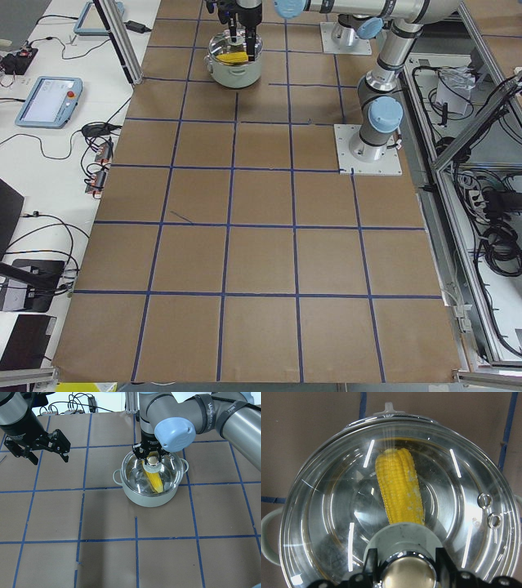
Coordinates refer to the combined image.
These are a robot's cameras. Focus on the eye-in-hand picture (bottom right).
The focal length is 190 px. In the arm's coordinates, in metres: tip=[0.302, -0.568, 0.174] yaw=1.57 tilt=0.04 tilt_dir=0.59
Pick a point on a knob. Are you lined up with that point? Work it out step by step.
Knob: at (408, 574)
Going straight down, the gripper lands at: (406, 559)
Error right in the picture ≈ -0.001 m
Error up in the picture ≈ 0.002 m
Picture right, in the arm's axes = (cos(yaw), sin(yaw)) = (cos(1.57), sin(1.57)) = (0.001, 1.000)
Picture up, in the arm's axes = (-sin(yaw), cos(yaw)) = (-1.000, 0.001)
Move = error right × picture right + error up × picture up = -0.001 × (0.001, 1.000) + 0.002 × (-1.000, 0.001) = (-0.002, -0.001) m
Goal = tip + move = (0.302, -0.568) + (-0.002, -0.001) = (0.300, -0.569) m
Length of the move = √((-0.002)² + (-0.001)²) = 0.002 m
Lined up (within 0.02 m)? 0.002 < 0.02, so yes
